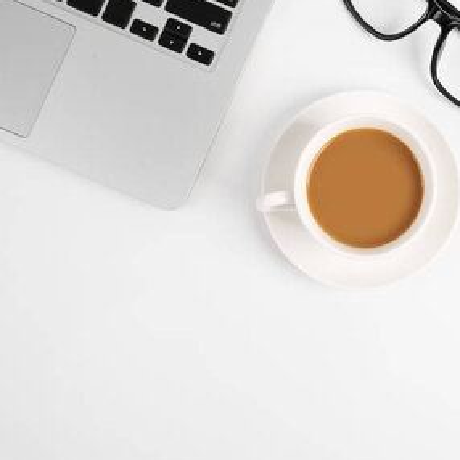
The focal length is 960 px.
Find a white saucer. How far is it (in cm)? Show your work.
Pixel: (333, 259)
Edges: (351, 92), (369, 287)
Apparent size = √((369 - 351)² + (287 - 92)²) = 196 px
Real size ≈ 13.4 cm
Distance from the camera = focal length · real size / apparent size = 960 · 13.4 / 196 = 65.6 cm
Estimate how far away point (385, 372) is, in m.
0.685
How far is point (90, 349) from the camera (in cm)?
68.4
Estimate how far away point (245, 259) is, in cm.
67.9
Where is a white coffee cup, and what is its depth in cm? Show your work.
Pixel: (304, 169)
Edges: (258, 203), (433, 168)
Apparent size = √((433 - 258)² + (203 - 168)²) = 178 px
Real size ≈ 11.6 cm
Distance from the camera = focal length · real size / apparent size = 960 · 11.6 / 178 = 62.6 cm
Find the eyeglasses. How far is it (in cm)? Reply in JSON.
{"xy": [457, 39], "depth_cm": 67.8}
